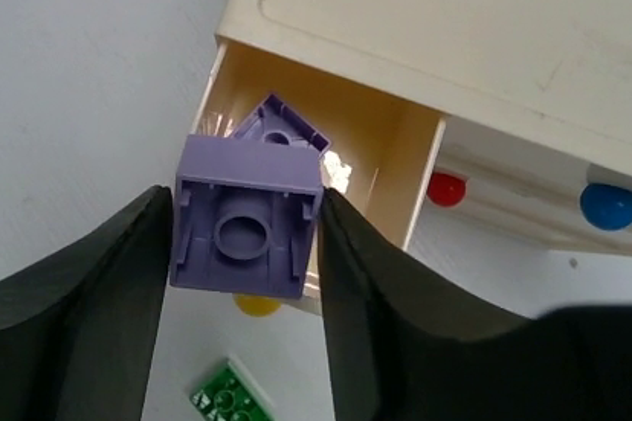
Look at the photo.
Which side of the blue knob at (609,208) is its near side to the gripper, left or right, as the camera sees it? left
To bring the blue knob at (609,208) and the gripper together by moving only the gripper, which way should it go in the camera view: left or right? right
If the red knob at (446,189) shifted slightly left in the frame, would the horizontal distance between the red knob at (446,189) and the green brick at (226,403) shrink? yes
If the red knob at (446,189) were knocked directly away from the green brick at (226,403), would it slide toward the right or left edge of the picture? right
If a ripple spread out evenly in all directions from the camera, which object would it pass first, the pale purple lego at (249,194) or the blue knob at (609,208)? the pale purple lego
In 'the blue knob at (609,208) is ___ the camera than the green brick at (226,403)', which phrase, farther from or closer to, would make the sentence wrong? farther from
